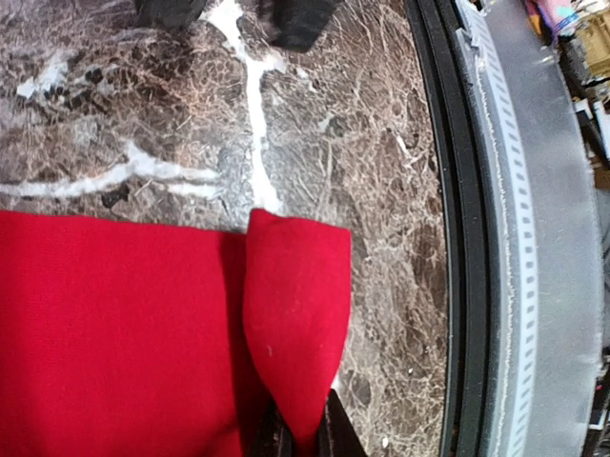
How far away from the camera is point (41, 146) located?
0.071m

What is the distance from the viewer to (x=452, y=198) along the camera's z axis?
15.7cm

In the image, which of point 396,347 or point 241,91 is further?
point 396,347

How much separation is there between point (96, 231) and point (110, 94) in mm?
43

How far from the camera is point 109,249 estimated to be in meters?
0.075

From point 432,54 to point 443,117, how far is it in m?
0.047

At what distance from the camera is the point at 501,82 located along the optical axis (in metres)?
0.221

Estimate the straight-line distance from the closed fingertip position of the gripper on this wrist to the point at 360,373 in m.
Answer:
0.033

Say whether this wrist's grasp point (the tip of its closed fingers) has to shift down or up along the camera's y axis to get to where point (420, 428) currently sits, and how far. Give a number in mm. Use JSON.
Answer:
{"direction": "down", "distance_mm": 43}

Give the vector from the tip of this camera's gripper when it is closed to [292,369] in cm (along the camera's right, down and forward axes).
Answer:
(-0.3, -1.9, -1.7)

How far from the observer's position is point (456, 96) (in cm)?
17.7

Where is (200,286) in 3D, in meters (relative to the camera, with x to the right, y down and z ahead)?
(-0.026, 0.015, 0.085)

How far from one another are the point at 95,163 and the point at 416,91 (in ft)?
0.499

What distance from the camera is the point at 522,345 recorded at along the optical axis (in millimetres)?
182

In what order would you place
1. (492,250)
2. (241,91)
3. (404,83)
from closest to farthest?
(241,91) < (404,83) < (492,250)

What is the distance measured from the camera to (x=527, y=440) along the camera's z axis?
18.9 cm

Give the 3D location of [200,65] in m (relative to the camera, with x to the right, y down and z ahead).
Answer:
(-0.033, -0.056, 0.098)

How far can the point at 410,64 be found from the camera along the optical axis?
0.158m

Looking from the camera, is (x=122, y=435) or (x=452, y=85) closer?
(x=122, y=435)

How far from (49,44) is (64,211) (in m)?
0.057

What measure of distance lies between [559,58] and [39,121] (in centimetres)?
76.3

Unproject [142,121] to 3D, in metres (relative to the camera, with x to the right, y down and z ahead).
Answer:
(-0.046, -0.033, 0.087)

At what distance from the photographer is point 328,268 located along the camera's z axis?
82 millimetres

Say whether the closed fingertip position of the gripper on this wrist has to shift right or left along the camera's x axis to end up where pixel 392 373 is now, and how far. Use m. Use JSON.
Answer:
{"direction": "right", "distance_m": 0.037}

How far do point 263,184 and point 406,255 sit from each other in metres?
0.069

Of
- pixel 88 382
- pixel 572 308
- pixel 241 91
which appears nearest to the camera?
pixel 88 382
